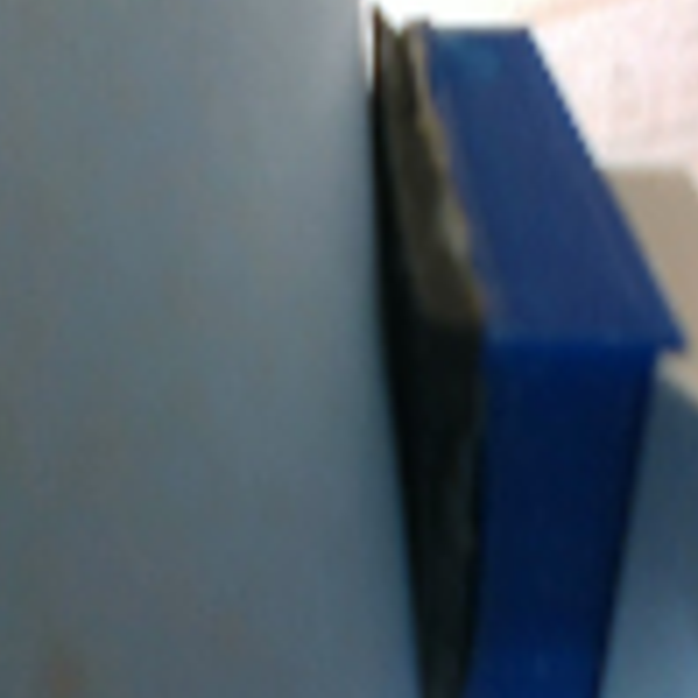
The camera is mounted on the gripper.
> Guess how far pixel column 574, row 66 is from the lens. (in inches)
8.4in
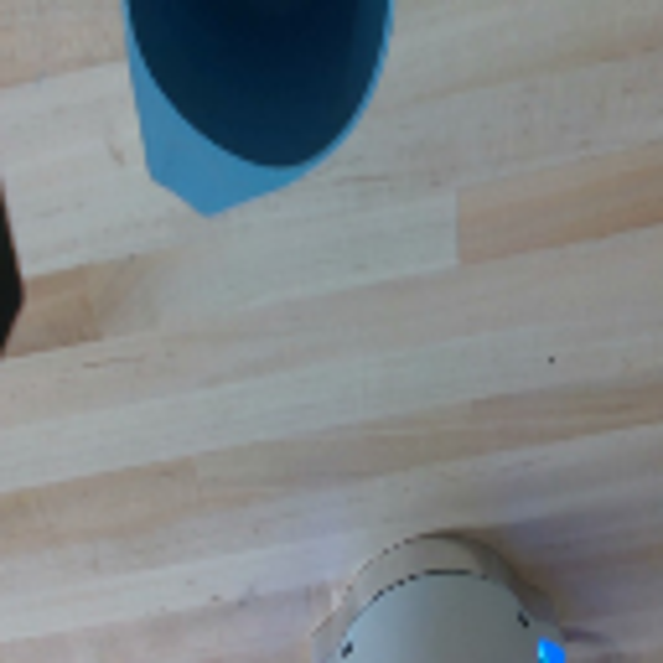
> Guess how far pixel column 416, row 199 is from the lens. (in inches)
12.7in
